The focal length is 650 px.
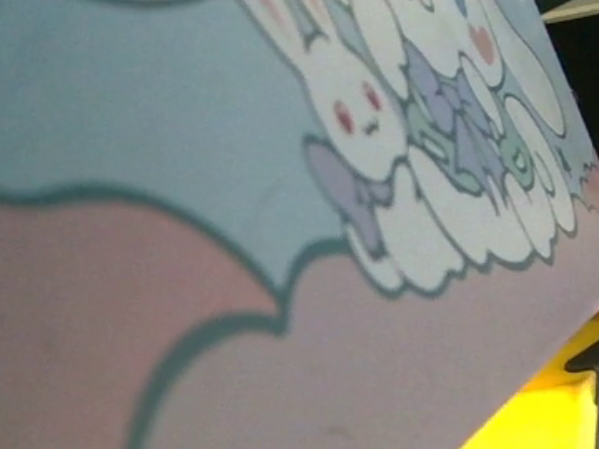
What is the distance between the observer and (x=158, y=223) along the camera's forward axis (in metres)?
0.05

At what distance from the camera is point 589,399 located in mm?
116

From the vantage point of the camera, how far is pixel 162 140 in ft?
0.17

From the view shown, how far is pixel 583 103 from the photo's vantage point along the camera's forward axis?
0.536 feet

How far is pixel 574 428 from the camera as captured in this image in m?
0.12

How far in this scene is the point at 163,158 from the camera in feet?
0.17

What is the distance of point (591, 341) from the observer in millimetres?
125

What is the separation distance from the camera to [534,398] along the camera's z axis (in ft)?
0.38
